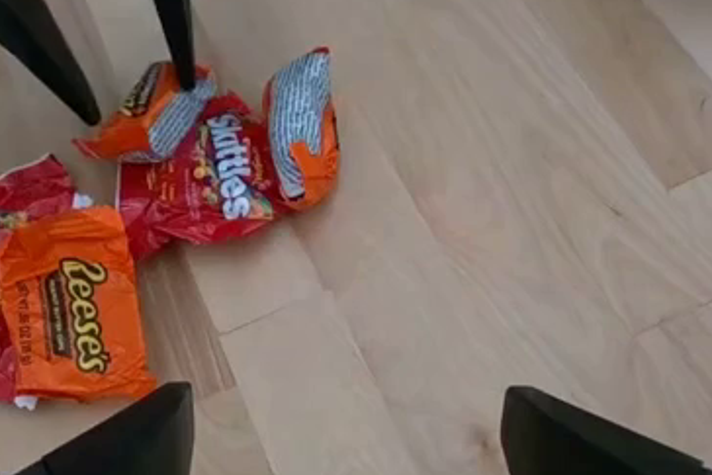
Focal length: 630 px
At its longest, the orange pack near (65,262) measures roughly 6.7 cm.
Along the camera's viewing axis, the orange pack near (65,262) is 23.1 cm out.
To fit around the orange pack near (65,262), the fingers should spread 4.7 cm.
